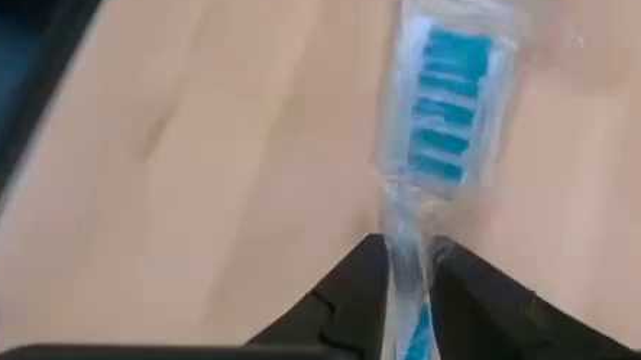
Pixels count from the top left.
Prompt: Find the distance between the spot at 310,276 and the camera. (in cm)
Response: 18.3 cm

Prompt: What distance separates the spot at 143,331 from the camera, in cm?
Response: 18.9 cm

Prompt: In this picture, how far from the camera is the spot at 342,278, in cm?
Response: 8.0 cm

Prompt: Is the spot at 41,268 less than 40 cm out from the lens? (Y/N)
Response: Y

